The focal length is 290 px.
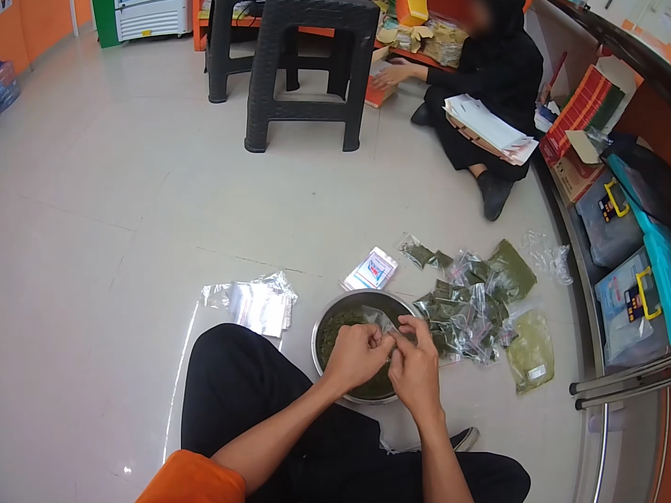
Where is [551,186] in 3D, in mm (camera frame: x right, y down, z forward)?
(888, -272, 928)

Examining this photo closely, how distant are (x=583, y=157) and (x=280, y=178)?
101.0 cm

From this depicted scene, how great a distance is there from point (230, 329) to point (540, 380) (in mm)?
780

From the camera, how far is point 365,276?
2.140 feet

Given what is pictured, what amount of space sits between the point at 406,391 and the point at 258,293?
37.4 centimetres

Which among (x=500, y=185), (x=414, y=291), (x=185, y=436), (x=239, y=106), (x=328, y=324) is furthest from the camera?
(x=239, y=106)

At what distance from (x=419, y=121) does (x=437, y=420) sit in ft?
3.299

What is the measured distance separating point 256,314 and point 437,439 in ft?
1.371

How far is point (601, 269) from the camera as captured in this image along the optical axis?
67.4cm

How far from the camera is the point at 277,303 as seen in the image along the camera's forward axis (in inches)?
23.57

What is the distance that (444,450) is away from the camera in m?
0.308

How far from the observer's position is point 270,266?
2.116 ft

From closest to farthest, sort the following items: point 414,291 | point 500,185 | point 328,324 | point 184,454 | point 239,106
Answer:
point 184,454 < point 328,324 < point 414,291 < point 500,185 < point 239,106

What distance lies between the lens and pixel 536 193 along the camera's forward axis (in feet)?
3.299

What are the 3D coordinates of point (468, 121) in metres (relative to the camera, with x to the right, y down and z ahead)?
(0.438, -0.437, 0.819)

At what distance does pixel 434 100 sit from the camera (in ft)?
2.888

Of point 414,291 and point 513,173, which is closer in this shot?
point 414,291

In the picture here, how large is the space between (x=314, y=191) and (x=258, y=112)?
0.274 m

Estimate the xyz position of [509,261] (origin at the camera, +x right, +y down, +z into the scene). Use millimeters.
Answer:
(492, 28, 712)

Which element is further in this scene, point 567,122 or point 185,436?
point 567,122

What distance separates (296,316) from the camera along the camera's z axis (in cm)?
59.5

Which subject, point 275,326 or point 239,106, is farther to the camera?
point 239,106

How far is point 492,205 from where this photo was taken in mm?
781
